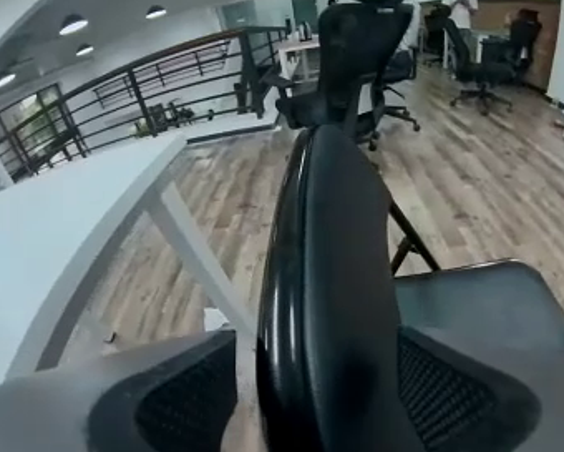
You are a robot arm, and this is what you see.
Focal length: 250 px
foreground pick, the spot at pixel (445, 117) vs the spot at pixel (447, 68) = The spot at pixel (445, 117).
the spot at pixel (374, 97) depth value = 1.17 meters.
depth of the spot at pixel (188, 152) = 2.54 meters.
depth reading for the spot at pixel (254, 216) = 1.48 meters.
the spot at pixel (495, 220) z-depth = 1.00 meters.
lens-to-spot at pixel (515, 7) distance = 1.86 meters.
straight-line distance the spot at pixel (515, 7) to the spot at pixel (374, 97) = 3.72 meters.
d(the spot at pixel (447, 68), the spot at pixel (254, 216)) = 4.56 meters.
